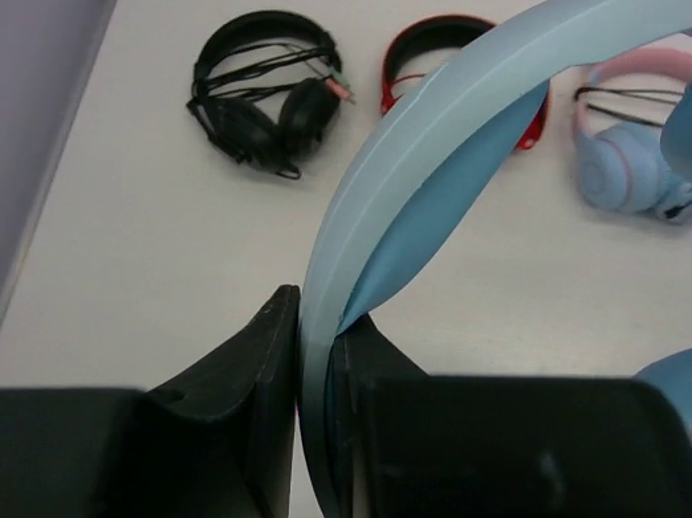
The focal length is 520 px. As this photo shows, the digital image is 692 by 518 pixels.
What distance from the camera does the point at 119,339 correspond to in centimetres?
52.3

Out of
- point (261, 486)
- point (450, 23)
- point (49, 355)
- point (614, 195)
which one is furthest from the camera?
point (450, 23)

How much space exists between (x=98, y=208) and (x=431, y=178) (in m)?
0.548

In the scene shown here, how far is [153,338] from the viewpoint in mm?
521

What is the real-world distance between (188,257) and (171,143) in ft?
0.457

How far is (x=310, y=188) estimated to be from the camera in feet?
1.826

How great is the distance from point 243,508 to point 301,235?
1.574ft

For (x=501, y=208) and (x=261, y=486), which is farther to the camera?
(x=501, y=208)

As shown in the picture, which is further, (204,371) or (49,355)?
(49,355)

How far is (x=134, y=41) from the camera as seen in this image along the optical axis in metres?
0.624

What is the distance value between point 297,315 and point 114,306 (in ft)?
1.529

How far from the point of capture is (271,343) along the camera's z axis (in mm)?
100

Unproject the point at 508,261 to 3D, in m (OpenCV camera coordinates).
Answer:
(0.163, 0.002, 0.523)

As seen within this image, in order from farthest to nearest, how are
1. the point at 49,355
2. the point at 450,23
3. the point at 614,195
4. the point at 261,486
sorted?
the point at 450,23
the point at 49,355
the point at 614,195
the point at 261,486

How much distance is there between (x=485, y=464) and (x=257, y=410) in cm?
4.9

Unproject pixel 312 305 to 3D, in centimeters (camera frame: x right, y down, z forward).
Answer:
(-0.7, 1.0, 10.9)

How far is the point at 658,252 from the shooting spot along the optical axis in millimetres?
516

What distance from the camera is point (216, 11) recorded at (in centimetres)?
62.9

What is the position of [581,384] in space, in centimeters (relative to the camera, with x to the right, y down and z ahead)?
(1.5, 0.8, 3.4)

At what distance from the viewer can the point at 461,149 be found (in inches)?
3.98

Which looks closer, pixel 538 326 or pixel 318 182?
pixel 538 326

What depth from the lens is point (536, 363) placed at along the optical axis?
49.4cm

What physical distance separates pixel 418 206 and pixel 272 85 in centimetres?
52.1
